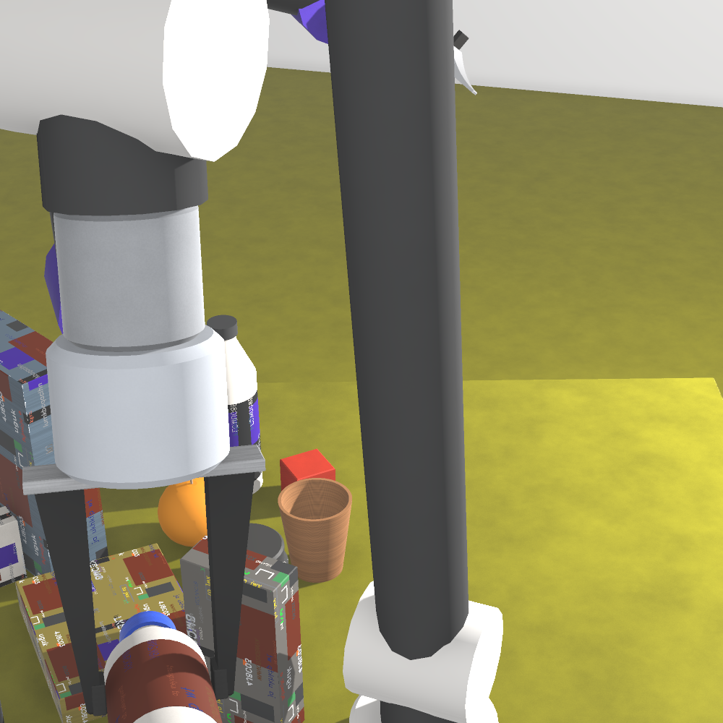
The bottle at (157,675) sits 2 feet from the camera.
The straight-line distance between the bottle at (157,675) and the cup at (316,536) is 2 feet.
Of the cup at (316,536) and the box at (259,639), nearest the camera position is the box.
Taking the point at (194,506) as the reference, the point at (311,97) is farther away by 10 feet.
The point at (387,562) has a depth from the camera of 3 feet.
The point at (544,359) lies at roughly 10 feet from the camera.
Taking depth into account, the point at (194,506) and the box at (259,639) are 1 foot apart.
